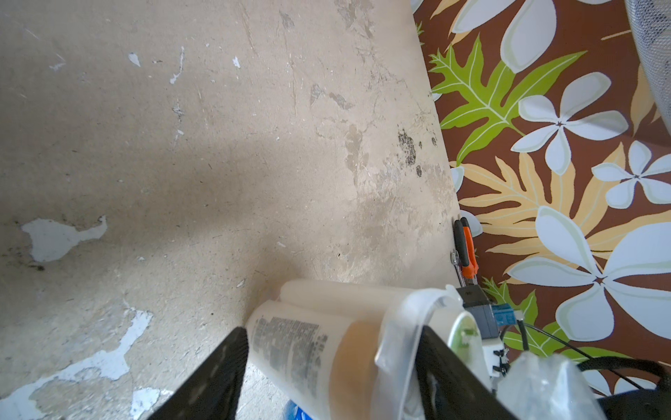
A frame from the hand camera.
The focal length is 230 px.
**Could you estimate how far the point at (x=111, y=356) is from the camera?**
Around 131 millimetres.

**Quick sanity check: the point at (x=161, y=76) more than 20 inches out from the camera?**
No.

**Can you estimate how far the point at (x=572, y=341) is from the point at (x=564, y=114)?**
Around 425 millimetres.

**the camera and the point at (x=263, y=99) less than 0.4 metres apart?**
Yes.

